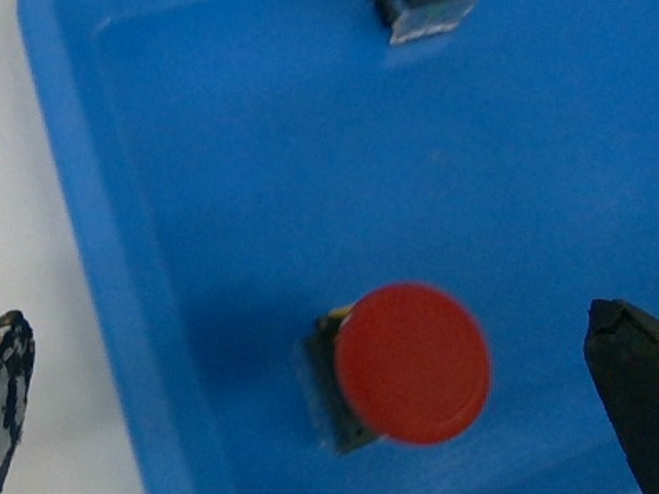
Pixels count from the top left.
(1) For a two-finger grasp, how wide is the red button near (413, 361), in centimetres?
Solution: approximately 4 cm
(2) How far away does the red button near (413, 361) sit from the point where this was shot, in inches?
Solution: approximately 7 in
